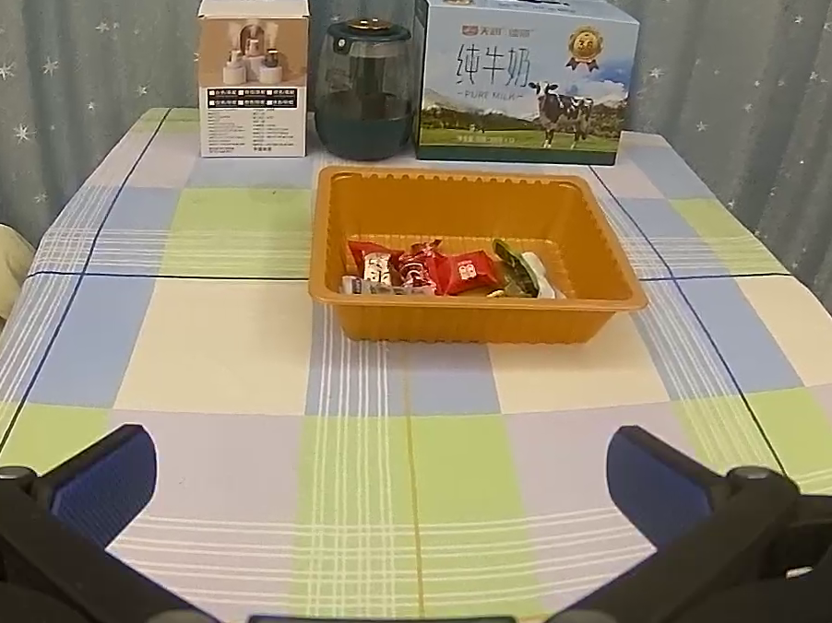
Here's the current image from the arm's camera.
- Taking the orange tray at <392, 207> as the fixed target, in which direction, right or left, must the cardboard box at <526, 74> travel within the frame?
A: right
B: left
- B
- To place the cardboard box at <526, 74> at the orange tray at <392, 207>, would a person move it down or up in the picture?
A: up
B: down
- B
- Is the orange tray at <392, 207> wider than 5 inches across?
A: Yes
B: No
- A
